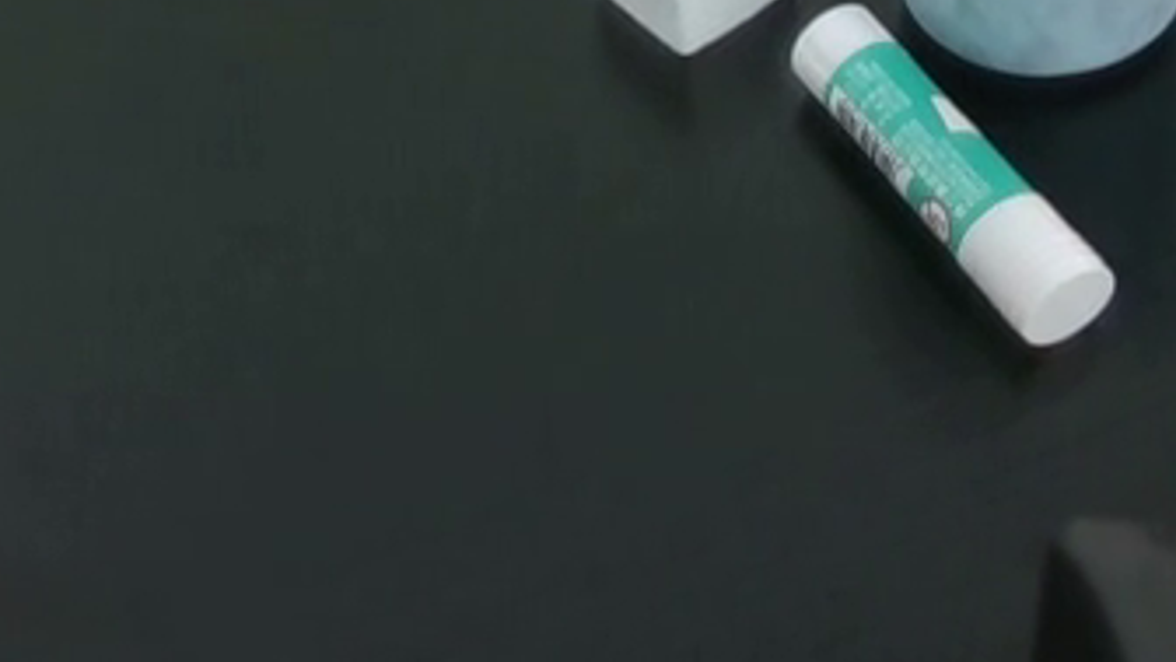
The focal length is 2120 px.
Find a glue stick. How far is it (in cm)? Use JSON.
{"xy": [1027, 260], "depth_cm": 41.2}
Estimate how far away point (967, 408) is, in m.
0.412
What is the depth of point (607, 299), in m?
0.446
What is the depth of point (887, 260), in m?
0.439
